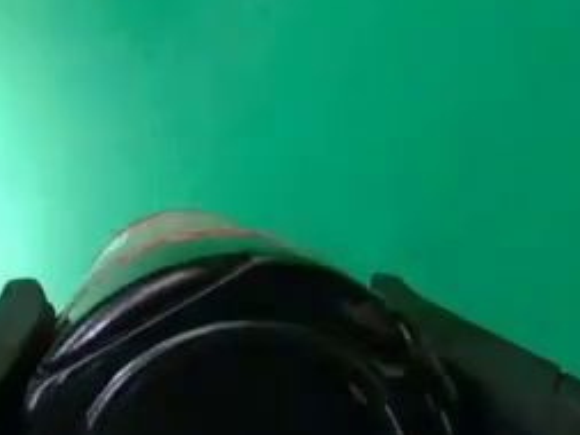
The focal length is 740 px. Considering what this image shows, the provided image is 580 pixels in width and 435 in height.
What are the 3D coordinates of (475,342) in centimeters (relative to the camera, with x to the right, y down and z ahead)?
(2.0, 1.4, 8.8)

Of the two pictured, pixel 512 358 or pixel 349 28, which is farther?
pixel 349 28

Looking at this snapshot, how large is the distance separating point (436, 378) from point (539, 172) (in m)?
0.25

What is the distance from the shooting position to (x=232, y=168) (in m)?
0.29

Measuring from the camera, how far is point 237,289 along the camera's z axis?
7.0cm

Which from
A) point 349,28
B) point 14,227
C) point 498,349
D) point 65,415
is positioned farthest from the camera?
point 349,28

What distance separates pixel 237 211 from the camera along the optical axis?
0.937ft

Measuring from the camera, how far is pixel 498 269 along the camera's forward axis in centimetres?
30.3

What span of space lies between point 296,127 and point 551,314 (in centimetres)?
11.8

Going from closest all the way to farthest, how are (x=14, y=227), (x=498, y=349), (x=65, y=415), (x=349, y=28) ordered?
(x=65, y=415) < (x=498, y=349) < (x=14, y=227) < (x=349, y=28)

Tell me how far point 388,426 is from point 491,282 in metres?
0.24

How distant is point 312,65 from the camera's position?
0.974 ft

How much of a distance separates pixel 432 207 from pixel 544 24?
87 mm

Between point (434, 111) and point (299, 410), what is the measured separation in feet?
0.81

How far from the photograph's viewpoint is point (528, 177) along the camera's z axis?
0.31 meters

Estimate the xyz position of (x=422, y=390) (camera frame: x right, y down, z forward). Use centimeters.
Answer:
(1.2, 1.6, 7.4)

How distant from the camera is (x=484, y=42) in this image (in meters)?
0.31

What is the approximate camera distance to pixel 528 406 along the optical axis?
73mm

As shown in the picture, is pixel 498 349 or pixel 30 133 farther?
pixel 30 133

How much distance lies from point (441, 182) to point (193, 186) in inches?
3.74

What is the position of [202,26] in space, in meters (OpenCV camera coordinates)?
(-0.035, -0.075, 0.290)

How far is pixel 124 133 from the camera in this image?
27.9 cm

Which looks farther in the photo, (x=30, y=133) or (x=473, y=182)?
(x=473, y=182)
